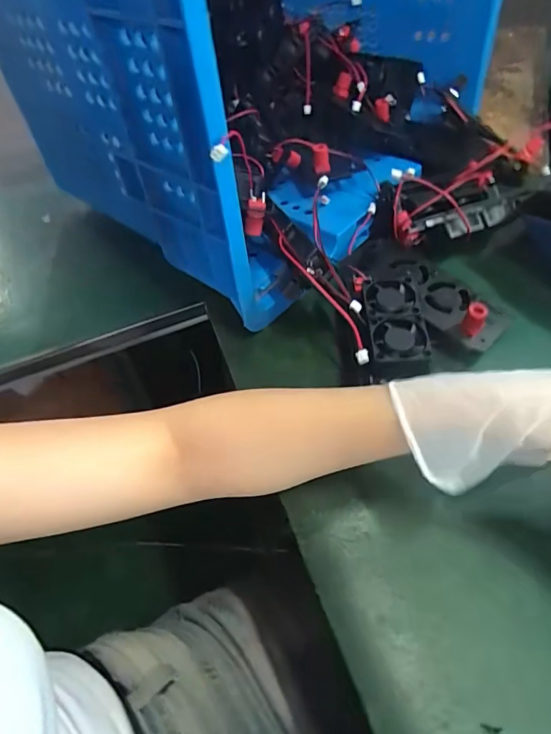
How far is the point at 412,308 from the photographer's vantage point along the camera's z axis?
0.350 m

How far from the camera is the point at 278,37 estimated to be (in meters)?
0.542

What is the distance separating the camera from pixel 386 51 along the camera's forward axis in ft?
1.752

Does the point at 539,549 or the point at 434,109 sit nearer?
the point at 539,549

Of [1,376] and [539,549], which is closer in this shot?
[539,549]

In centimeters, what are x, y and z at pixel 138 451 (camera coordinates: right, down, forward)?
(-8.3, 5.1, 28.2)

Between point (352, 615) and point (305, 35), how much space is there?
589 millimetres

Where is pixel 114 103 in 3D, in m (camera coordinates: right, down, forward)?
(-0.115, -0.188, 0.331)

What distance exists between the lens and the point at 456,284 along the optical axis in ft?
1.285

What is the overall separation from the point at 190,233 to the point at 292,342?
4.71 inches

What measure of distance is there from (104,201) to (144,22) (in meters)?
0.214

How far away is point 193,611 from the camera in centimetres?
44.9

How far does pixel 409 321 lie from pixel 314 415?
0.117 meters

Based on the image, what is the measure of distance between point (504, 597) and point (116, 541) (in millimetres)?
888

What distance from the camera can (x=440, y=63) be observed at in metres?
0.506

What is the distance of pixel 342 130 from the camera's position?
499 millimetres

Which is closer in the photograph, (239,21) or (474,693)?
(474,693)

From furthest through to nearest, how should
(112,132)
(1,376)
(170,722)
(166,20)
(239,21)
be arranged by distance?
(239,21) > (1,376) > (112,132) > (170,722) > (166,20)

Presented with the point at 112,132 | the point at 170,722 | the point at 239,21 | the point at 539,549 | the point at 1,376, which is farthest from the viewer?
the point at 239,21

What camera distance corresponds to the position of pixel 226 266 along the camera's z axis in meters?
0.353

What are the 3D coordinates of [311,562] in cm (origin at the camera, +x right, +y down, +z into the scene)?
(2.2, 11.9, 28.2)

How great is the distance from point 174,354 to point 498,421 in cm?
48.4

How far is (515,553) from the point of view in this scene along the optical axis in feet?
0.938
